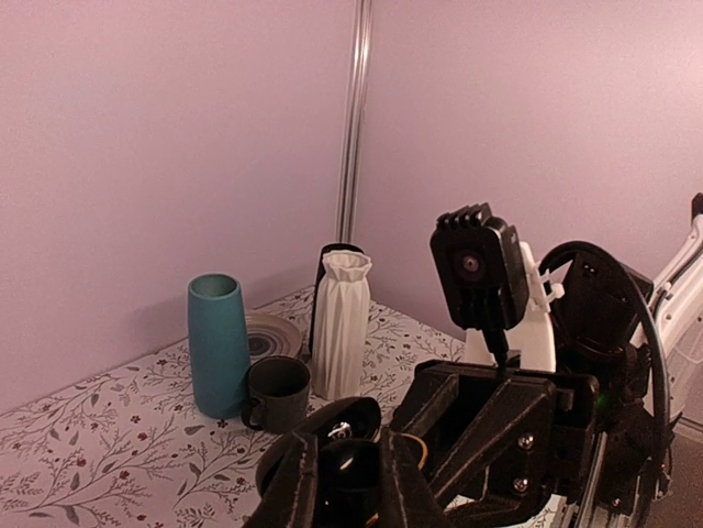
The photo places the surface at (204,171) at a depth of sixty-two centimetres.
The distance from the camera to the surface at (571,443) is thirteen centimetres.
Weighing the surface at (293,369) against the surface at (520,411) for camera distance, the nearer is the surface at (520,411).
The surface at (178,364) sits sixty-two centimetres from the camera.
